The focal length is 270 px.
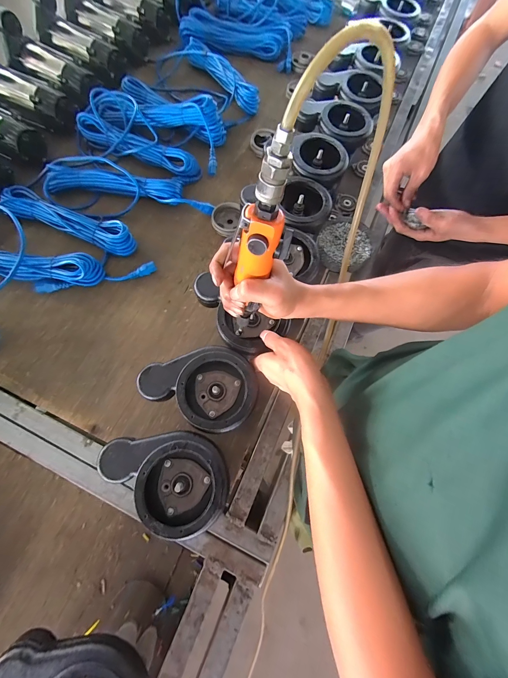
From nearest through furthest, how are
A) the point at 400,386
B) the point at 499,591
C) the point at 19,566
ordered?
1. the point at 499,591
2. the point at 400,386
3. the point at 19,566

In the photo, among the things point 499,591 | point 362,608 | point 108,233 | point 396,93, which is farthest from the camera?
point 396,93

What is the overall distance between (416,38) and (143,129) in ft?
3.862

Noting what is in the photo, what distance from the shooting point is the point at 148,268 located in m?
0.637

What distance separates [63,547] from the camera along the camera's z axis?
1.538ft

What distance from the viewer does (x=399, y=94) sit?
3.049ft

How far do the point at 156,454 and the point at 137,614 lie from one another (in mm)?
338

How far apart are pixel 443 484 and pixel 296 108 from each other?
0.299m

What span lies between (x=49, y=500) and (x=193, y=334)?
1.307ft

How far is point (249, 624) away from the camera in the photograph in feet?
3.589

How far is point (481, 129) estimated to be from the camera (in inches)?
20.68

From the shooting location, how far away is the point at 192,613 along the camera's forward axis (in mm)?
445

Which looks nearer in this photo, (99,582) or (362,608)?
(362,608)

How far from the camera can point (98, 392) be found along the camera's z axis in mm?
556

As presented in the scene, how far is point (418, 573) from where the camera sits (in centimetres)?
22.6

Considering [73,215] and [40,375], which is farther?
[73,215]

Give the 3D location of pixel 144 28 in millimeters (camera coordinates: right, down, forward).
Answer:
(-372, -1051, 914)

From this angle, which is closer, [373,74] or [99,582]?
[99,582]

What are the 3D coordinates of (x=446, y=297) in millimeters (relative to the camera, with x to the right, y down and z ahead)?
(229, -50, 322)

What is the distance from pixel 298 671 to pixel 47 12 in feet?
7.798

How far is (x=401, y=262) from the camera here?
76.4 cm

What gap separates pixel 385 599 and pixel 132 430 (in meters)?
0.484

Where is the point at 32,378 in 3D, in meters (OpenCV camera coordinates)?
(-0.458, 0.082, 0.559)
